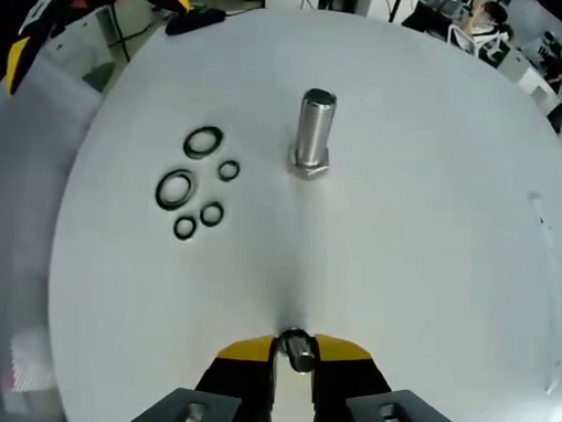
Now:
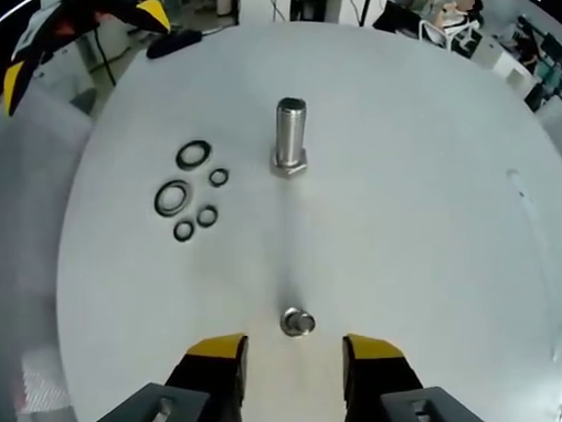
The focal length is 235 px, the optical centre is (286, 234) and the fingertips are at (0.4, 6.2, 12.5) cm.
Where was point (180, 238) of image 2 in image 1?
[181, 236]
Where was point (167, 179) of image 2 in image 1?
[171, 167]
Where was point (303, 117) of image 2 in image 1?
[331, 114]
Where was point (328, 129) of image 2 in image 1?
[353, 129]
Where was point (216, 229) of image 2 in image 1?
[221, 228]
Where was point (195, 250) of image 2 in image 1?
[196, 249]
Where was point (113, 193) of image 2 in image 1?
[114, 178]
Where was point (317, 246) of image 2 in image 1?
[330, 260]
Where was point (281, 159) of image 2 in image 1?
[300, 157]
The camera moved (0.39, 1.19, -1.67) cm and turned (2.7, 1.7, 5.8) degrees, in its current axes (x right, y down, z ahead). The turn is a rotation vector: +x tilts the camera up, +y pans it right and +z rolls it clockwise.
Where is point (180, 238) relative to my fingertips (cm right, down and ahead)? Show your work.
In image 1: (181, 236)
Lens distortion: small
Corrected for the turn = (181, 236) rotated by (-2.7, -1.7, -5.8) degrees = (174, 258)
Disparity in y = 258 - 238 = 20 px
Pixels from centre = 258 - 234 = 24 px
Depth = (focal length * move down - pixels from centre * move ahead) / disparity = (235 * 1.19 - 24 * (-1.67)) / 20 = (279.65 - (-40.08)) / 20 = 319.73 / 20 = 16.0 cm
Right of the camera ~ -7.8 cm
Down from the camera ~ 0.3 cm
From the fingertips = (right, down, depth) - fingertips = (-7.8, 0.3, 16.0) - (0.4, 6.2, 12.5) = (-8.2, -5.9, 3.5) cm
If I closed now, would that point be between the fingertips? no
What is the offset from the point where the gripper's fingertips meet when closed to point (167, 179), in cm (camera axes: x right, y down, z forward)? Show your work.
In image 1: (171, 167)
Lens distortion: significant, but it mostly cancels in the depth
Corrected for the turn = (171, 167) rotated by (-2.7, -1.7, -5.8) degrees = (158, 190)
Disparity in y = 190 - 179 = 11 px
Pixels from centre = 190 - 234 = -44 px
Depth = (focal length * move down - pixels from centre * move ahead) / disparity = (235 * 1.19 - (-44) * (-1.67)) / 11 = (279.65 - 73.48) / 11 = 206.17 / 11 = 18.7 cm
Right of the camera ~ -10.7 cm
Down from the camera ~ -5.0 cm
From the fingertips = (right, down, depth) - fingertips = (-10.7, -5.0, 18.7) - (0.4, 6.2, 12.5) = (-11.1, -11.2, 6.2) cm
If I closed now, would that point be between the fingertips? no
